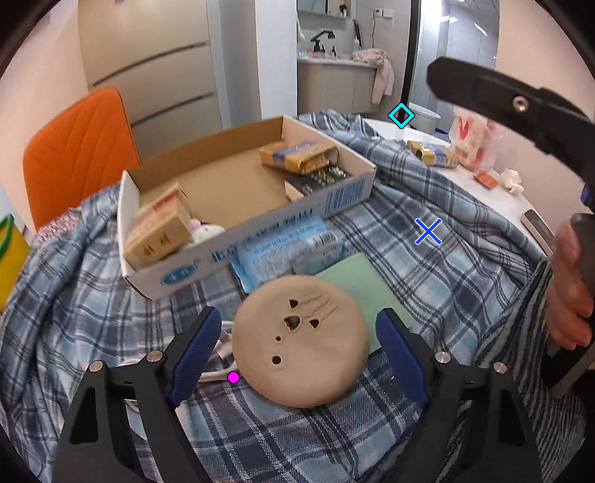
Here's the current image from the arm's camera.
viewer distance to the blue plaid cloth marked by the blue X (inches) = 8.1
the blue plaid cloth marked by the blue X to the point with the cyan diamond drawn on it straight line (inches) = 75.7
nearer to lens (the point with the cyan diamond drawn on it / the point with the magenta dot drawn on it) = point with the magenta dot drawn on it
